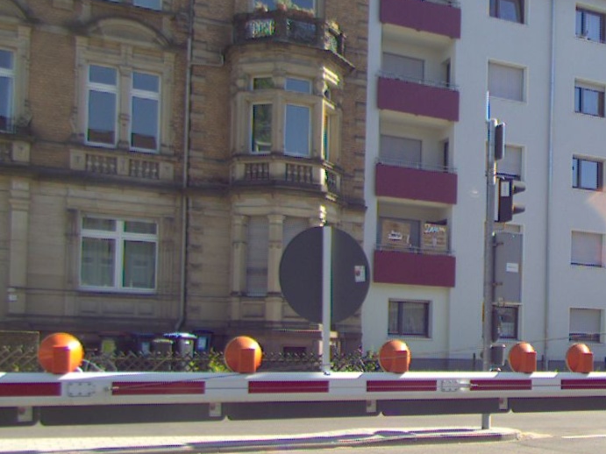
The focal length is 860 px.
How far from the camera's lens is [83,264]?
26740 millimetres

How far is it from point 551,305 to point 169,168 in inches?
541

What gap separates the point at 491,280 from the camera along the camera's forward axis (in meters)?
15.3

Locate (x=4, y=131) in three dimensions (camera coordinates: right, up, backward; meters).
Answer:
(-7.63, 2.31, -25.72)

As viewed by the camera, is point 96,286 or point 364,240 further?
point 364,240

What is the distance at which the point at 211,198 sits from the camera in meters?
27.1

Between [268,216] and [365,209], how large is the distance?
4.13 m

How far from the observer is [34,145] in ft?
85.8

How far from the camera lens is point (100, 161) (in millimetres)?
26581

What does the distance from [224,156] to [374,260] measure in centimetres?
556

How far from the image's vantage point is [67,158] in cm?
2632

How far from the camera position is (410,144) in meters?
30.9

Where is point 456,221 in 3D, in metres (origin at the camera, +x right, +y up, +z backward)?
(5.27, 0.25, -29.60)

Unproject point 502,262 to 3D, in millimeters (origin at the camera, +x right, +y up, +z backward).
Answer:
(3555, -568, -15172)

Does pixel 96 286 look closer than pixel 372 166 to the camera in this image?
Yes

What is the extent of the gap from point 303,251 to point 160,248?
13.4ft

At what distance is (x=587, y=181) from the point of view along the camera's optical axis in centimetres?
3132

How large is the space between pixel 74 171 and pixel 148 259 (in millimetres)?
3137

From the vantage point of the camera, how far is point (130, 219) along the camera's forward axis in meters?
27.3

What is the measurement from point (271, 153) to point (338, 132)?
344cm

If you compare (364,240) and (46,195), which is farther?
(364,240)
